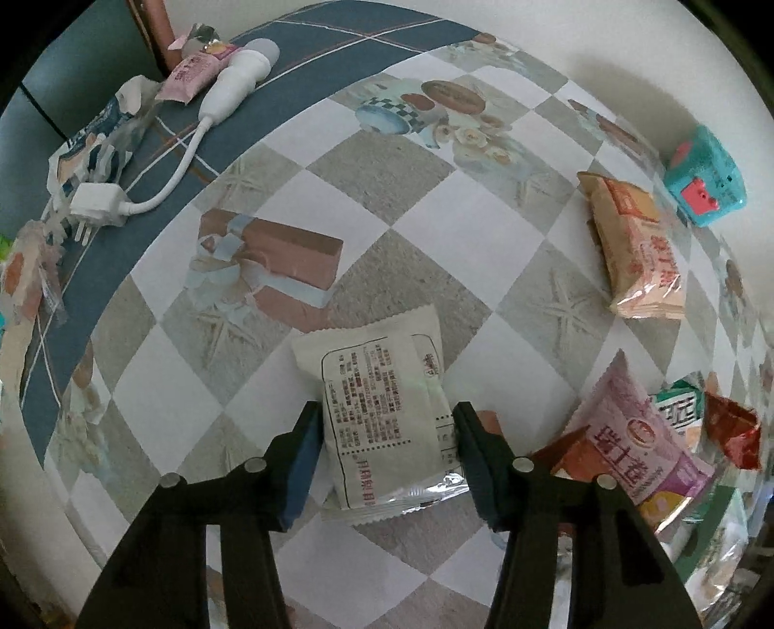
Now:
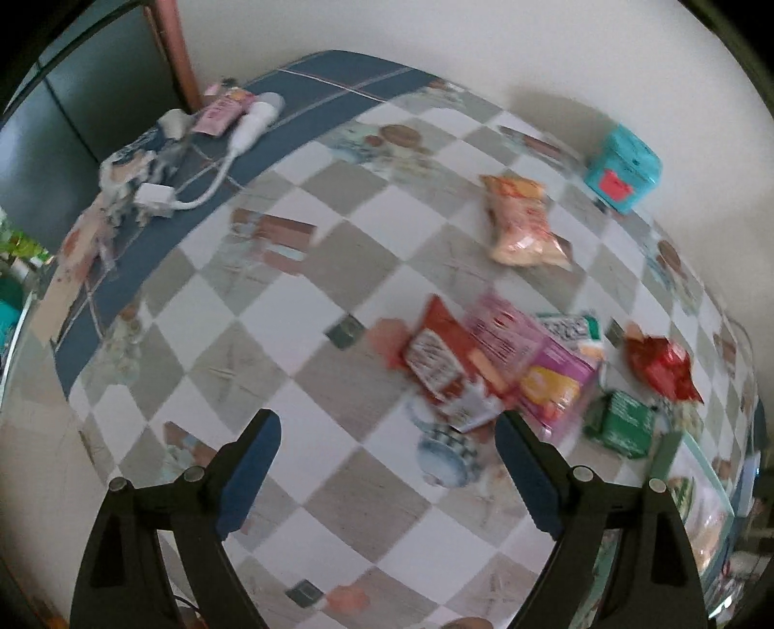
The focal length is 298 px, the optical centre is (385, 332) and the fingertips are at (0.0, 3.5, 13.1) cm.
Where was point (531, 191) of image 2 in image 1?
[649, 209]
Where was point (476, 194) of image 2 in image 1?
[572, 196]
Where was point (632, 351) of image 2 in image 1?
[712, 412]
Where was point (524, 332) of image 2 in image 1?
[660, 448]
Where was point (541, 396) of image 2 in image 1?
[656, 519]
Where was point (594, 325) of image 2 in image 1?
[699, 398]
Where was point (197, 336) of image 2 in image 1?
[170, 432]
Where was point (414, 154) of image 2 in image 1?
[480, 124]
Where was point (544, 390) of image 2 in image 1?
[661, 514]
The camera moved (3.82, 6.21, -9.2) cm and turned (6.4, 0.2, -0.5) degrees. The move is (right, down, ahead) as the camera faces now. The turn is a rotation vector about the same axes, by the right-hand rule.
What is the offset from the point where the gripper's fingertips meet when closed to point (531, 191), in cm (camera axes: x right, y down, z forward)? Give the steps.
Match in image 1: (649, 209)
Lens distortion: too large to triangulate
Depth by eye ≈ 21.9 cm
Right of the camera ≈ 12.9 cm
Down from the camera ≈ -12.5 cm
Offset = (right, down, depth) - fingertips = (12.9, -12.5, 21.9) - (0.0, 3.5, 13.1) = (12.9, -16.0, 8.8) cm
Between the fingers? no
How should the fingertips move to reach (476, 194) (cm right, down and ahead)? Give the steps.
Match in image 1: (572, 196)
Lens distortion: too large to triangulate
Depth by eye ≈ 26.0 cm
Right of the camera ≈ 8.9 cm
Down from the camera ≈ -13.6 cm
Offset = (right, down, depth) - fingertips = (8.9, -13.6, 26.0) - (0.0, 3.5, 13.1) = (8.9, -17.1, 12.9) cm
Between the fingers? no
